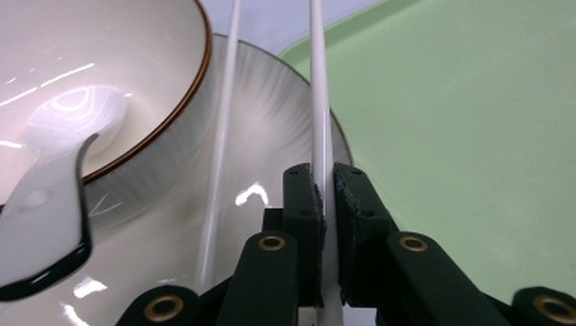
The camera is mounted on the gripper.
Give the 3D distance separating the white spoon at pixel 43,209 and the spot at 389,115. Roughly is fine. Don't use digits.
one hundred seventy-two millimetres

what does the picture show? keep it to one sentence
a close-up from a robot gripper holding a thin white stick, with a white bowl and spoon on a plate to the left and a pale green surface to the right.

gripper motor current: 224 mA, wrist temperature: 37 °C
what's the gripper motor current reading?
224 mA

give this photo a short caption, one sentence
a black gripper holds a thin white stick over some white dishes.

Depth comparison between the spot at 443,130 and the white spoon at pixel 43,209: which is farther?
the spot at 443,130

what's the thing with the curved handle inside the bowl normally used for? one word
eating

